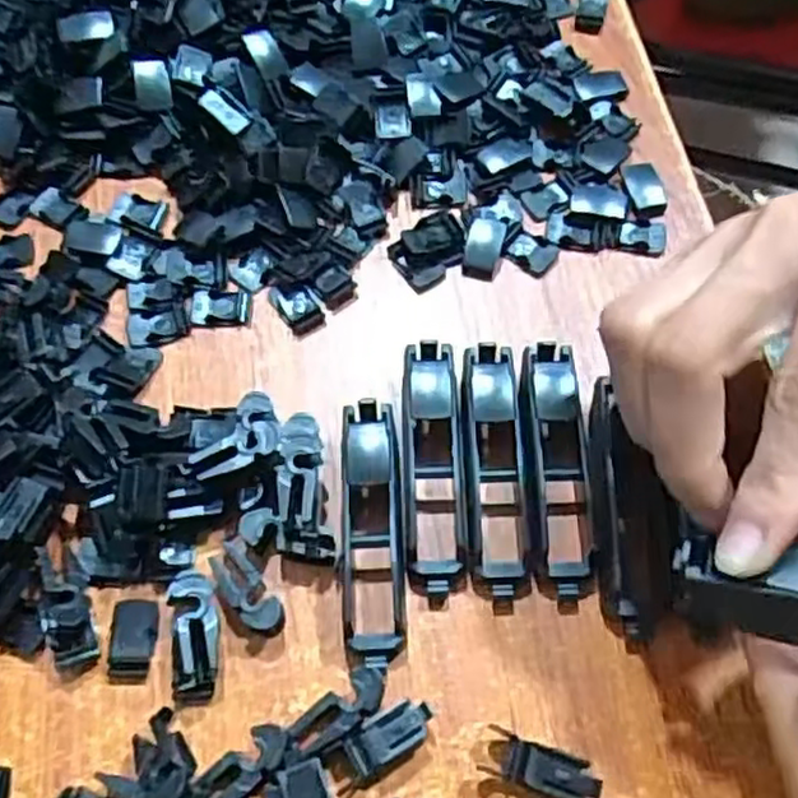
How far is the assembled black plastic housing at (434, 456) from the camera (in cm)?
25.3
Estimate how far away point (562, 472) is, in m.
0.245
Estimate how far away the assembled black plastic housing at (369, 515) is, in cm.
24.4
